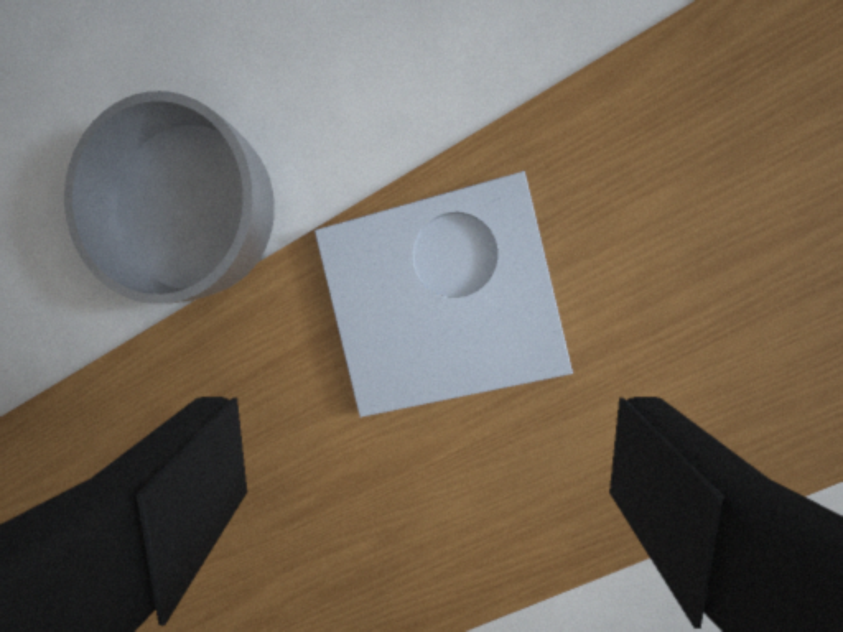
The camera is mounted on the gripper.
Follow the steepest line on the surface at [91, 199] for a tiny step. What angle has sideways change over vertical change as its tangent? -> 5 degrees.
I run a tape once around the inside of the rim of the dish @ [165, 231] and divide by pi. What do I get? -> 9.0 cm.
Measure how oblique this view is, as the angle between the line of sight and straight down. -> 10 degrees.
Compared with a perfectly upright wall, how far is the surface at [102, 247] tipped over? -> 6 degrees.
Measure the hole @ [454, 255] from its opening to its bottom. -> 0.6 cm.
